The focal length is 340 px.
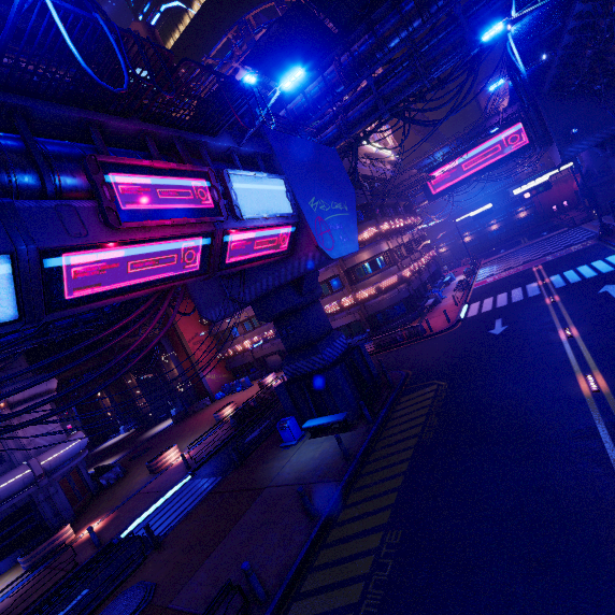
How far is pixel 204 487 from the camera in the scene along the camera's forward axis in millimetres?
17591

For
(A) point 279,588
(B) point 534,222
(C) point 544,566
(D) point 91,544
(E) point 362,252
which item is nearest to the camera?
(C) point 544,566

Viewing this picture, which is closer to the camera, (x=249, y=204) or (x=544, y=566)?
(x=544, y=566)

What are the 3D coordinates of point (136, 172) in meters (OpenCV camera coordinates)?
(-4.05, -3.18, 8.29)

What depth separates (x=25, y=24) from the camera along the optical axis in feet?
47.7

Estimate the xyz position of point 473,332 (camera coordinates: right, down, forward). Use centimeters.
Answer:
(1044, 159, 2136)

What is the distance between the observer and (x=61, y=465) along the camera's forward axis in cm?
2193

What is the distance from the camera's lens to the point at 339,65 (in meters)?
20.5

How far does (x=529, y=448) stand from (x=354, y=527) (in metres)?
5.47

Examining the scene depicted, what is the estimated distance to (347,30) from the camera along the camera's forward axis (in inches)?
764

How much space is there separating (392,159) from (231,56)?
75.0 ft

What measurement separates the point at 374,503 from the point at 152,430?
3706cm

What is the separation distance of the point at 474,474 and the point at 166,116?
13570 mm

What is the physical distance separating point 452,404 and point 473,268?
33.0m

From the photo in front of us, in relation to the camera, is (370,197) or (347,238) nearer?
(347,238)

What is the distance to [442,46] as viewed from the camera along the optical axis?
18.0 metres

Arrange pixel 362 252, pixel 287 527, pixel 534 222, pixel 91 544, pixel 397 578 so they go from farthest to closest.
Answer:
pixel 534 222, pixel 362 252, pixel 91 544, pixel 287 527, pixel 397 578

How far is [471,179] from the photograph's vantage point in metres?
46.1

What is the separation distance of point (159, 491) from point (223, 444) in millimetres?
4444

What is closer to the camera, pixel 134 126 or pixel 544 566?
pixel 544 566

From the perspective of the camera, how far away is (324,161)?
720 inches

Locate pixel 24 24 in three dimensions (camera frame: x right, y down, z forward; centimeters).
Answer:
(-1155, -1155, 1454)

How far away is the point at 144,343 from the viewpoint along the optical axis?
37.6m
